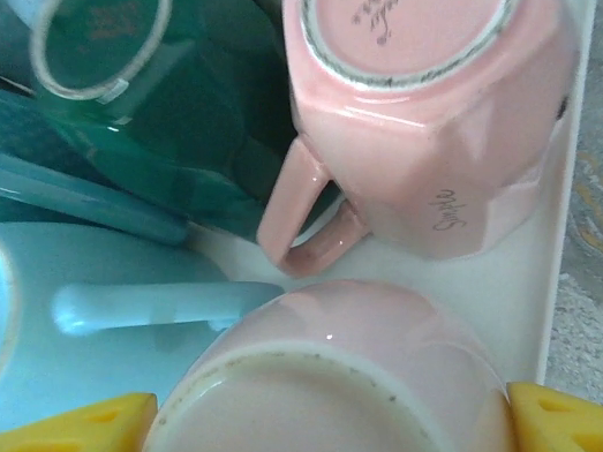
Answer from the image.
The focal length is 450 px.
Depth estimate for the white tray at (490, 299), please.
Maybe 17.8cm.
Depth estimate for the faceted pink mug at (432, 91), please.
Maybe 9.0cm.
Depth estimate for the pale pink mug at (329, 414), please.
Maybe 6.3cm.
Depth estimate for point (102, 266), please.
Maybe 15.2cm.
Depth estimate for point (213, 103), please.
Maybe 13.1cm.
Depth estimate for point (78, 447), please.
Maybe 6.9cm.
